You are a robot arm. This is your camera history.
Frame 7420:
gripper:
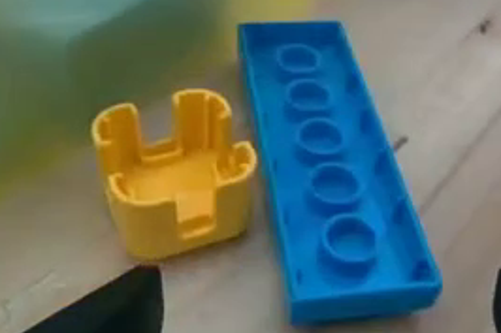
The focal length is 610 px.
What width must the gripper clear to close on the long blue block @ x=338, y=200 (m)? 0.03
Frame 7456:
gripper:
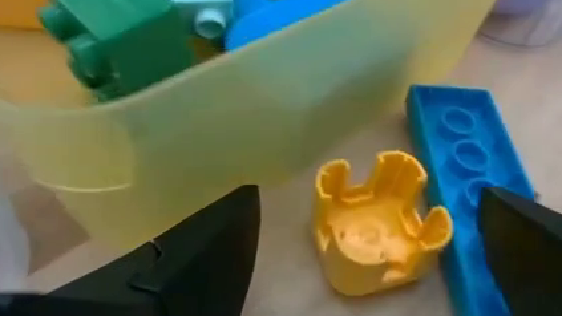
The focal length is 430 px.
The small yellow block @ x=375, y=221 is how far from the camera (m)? 0.13
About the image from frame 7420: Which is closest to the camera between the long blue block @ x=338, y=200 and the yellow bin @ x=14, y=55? yellow bin
